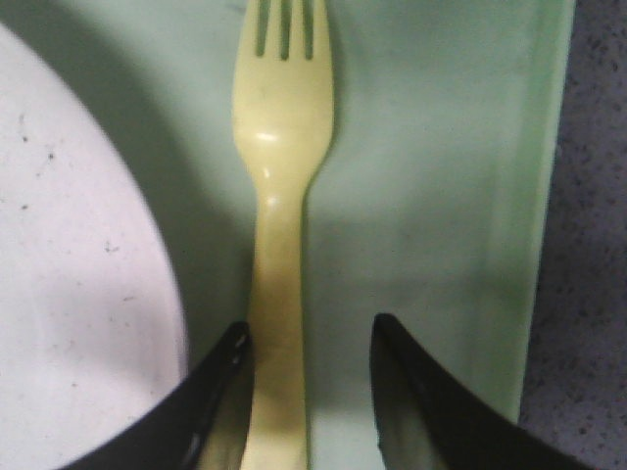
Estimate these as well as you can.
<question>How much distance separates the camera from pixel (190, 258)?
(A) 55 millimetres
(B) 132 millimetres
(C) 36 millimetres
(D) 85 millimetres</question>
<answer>B</answer>
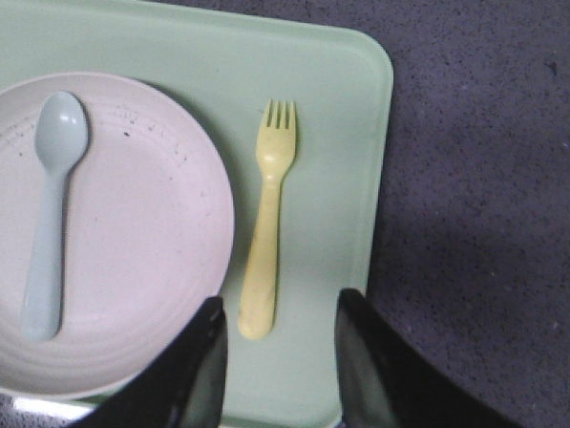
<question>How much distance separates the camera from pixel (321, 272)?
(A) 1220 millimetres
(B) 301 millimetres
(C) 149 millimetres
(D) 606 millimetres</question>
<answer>B</answer>
